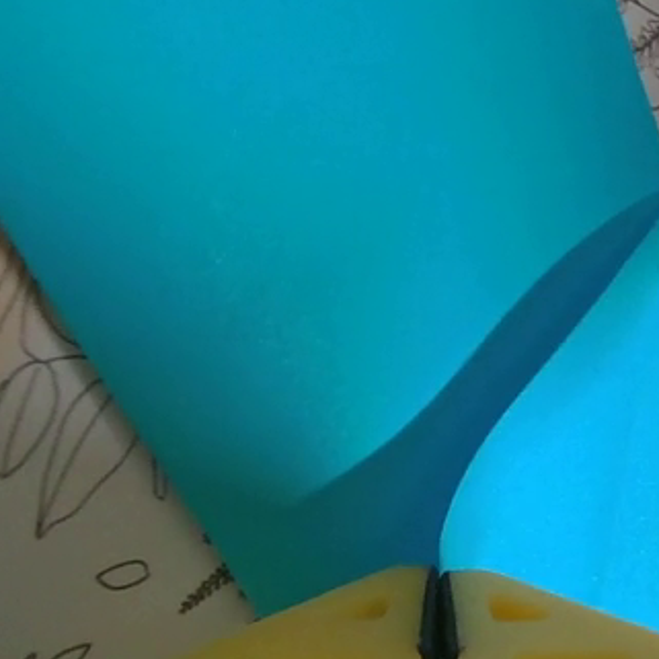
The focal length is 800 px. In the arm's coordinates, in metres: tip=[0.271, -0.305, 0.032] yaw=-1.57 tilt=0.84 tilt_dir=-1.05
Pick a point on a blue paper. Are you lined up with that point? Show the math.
Blue paper: at (288, 95)
Spot straight below the gripper: (358, 568)
Error right in the picture ≈ -0.009 m
Error up in the picture ≈ 0.059 m
Picture right, in the arm's axes = (cos(yaw), sin(yaw)) = (cos(-1.57), sin(-1.57)) = (0.001, -1.000)
Picture up, in the arm's axes = (-sin(yaw), cos(yaw)) = (1.000, 0.001)
Move = error right × picture right + error up × picture up = -0.009 × (0.001, -1.000) + 0.059 × (1.000, 0.001) = (0.059, 0.009) m
Target = tip + move = (0.271, -0.305) + (0.059, 0.009) = (0.330, -0.296) m
Distance to move = √(0.059² + 0.009²) = 0.060 m
Lined up (within 0.02 m)? 0.060 ≥ 0.02, so no
